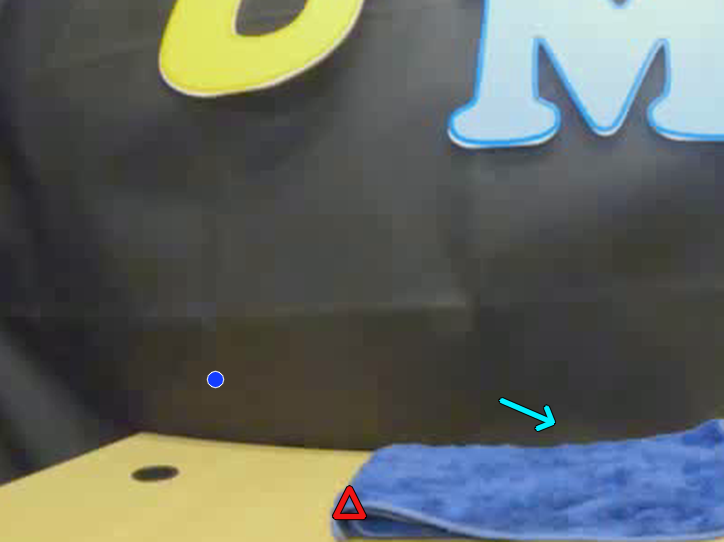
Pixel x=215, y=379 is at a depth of 81.9 cm.
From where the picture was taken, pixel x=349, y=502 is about 47.8 cm away.
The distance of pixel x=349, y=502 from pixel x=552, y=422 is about 30.0 cm.
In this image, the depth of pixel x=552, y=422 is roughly 65.3 cm.
